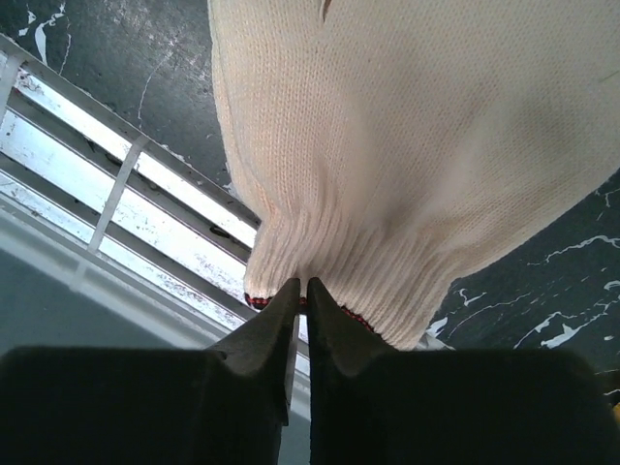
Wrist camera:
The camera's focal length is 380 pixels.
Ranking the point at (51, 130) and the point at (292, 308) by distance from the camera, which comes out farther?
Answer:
the point at (51, 130)
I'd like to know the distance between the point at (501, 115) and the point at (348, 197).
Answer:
50 millimeters
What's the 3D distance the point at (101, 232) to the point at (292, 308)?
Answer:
108 millimeters
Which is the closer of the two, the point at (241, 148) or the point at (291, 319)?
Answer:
the point at (291, 319)
